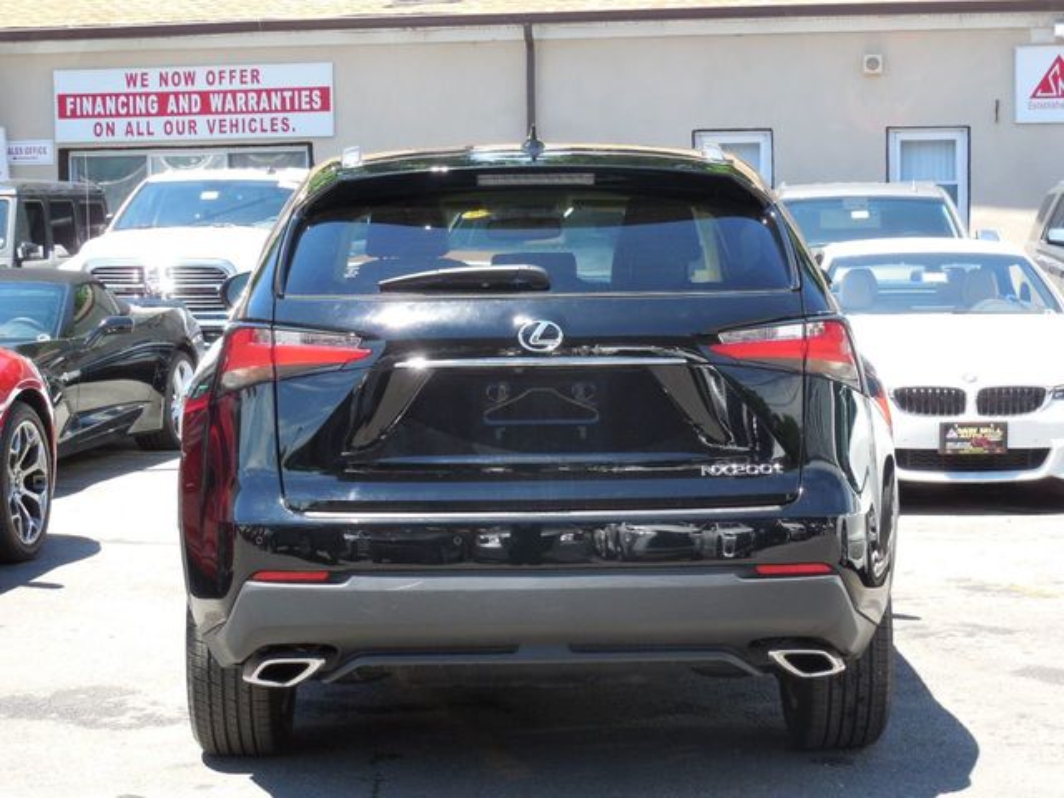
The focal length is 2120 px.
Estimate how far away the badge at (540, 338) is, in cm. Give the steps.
Endpoints: (517, 336), (564, 336)
Physical size ≈ 10.5 cm
Size in pixels = 564 - 517 = 47 px
Distance = focal length * physical size / size in pixels = 2120 * 10.5 / 47 = 473.6 cm
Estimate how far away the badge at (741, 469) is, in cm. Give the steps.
Endpoints: (700, 470), (783, 469)
Physical size ≈ 18.2 cm
Size in pixels = sqrt((783 - 700)^2 + (470 - 469)^2) = 83 px
Distance = focal length * physical size / size in pixels = 2120 * 18.2 / 83 = 464.9 cm
